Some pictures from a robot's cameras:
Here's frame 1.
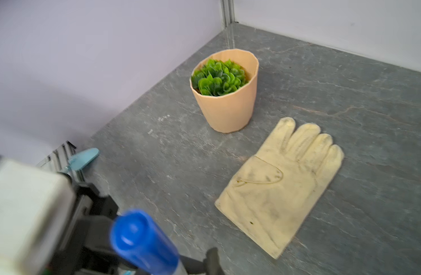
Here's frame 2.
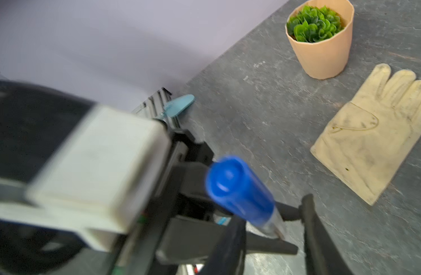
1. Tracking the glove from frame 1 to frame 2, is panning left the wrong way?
Yes.
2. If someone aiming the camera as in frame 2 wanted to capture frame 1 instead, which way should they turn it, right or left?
Right.
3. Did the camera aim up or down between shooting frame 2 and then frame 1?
Up.
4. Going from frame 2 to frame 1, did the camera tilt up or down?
Up.
